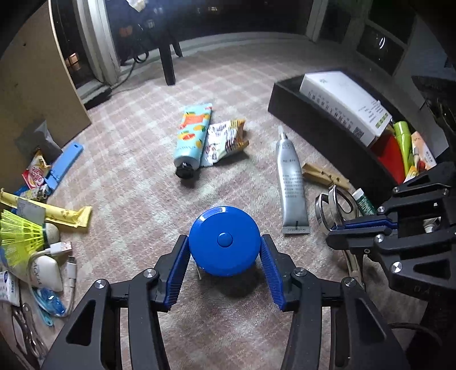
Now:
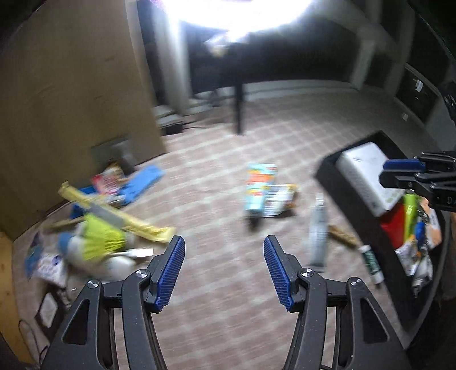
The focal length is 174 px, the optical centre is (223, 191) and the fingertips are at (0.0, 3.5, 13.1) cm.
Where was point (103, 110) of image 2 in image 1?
[20, 96]
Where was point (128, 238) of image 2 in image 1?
[49, 232]
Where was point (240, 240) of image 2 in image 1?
[173, 204]
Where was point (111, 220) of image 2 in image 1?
[36, 215]
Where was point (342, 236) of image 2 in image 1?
[324, 177]
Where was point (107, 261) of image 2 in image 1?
[34, 265]
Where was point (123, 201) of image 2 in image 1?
[48, 191]
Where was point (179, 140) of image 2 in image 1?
[104, 108]
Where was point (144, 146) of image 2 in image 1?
[67, 123]
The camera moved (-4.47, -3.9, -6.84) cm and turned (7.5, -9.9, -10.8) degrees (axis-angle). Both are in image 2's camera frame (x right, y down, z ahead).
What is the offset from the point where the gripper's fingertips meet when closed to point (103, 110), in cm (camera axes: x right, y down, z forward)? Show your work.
In image 1: (20, 96)
Lens distortion: too large to triangulate
Depth ≈ 20.7 cm
Right of the camera ≈ -19.2 cm
Down from the camera ≈ -12.8 cm
From the fingertips = (right, down, depth) − fingertips = (-19.2, -12.8, 20.7) − (0.0, 3.5, 13.1) = (-19.2, -16.3, 7.6) cm
Would the fingertips close on that exact spot? no
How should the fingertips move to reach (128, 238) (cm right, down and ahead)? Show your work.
In image 1: (49, 232)
Lens distortion: too large to triangulate
Depth ≈ 21.1 cm
Right of the camera ≈ -13.2 cm
Down from the camera ≈ 6.6 cm
From the fingertips = (right, down, depth) − fingertips = (-13.2, 6.6, 21.1) − (0.0, 3.5, 13.1) = (-13.2, 3.1, 8.0) cm
Would the fingertips close on that exact spot? no
